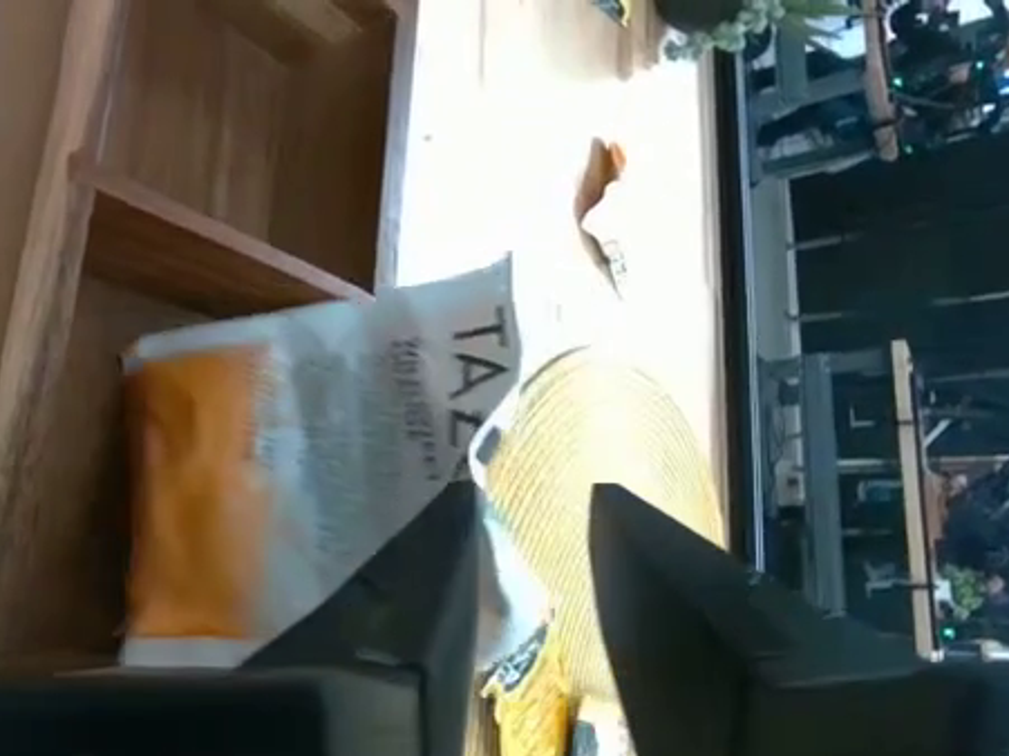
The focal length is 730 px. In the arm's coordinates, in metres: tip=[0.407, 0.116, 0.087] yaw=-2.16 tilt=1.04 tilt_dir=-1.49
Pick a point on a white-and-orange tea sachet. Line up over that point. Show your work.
White-and-orange tea sachet: at (294, 484)
Going straight down, the gripper lands at: (174, 528)
Error right in the image ≈ -0.012 m, after correcting for the viewing angle (in raw pixels, the point is right of the landing spot)
Error up in the image ≈ 0.007 m
Image right, in the arm's axes = (cos(yaw), sin(yaw)) = (cos(-2.16), sin(-2.16)) = (-0.556, -0.831)
Image up, in the arm's axes = (-sin(yaw), cos(yaw)) = (0.831, -0.556)
Move = error right * image right + error up * image up = -0.012 * (-0.556, -0.831) + 0.007 * (0.831, -0.556) = (0.012, 0.006) m
New position = tip + move = (0.407, 0.116) + (0.012, 0.006) = (0.419, 0.122) m
Length of the move = sqrt(0.012^2 + 0.006^2) = 0.013 m
Lined up to begin with (within 0.02 m)? 0.013 < 0.02, so yes
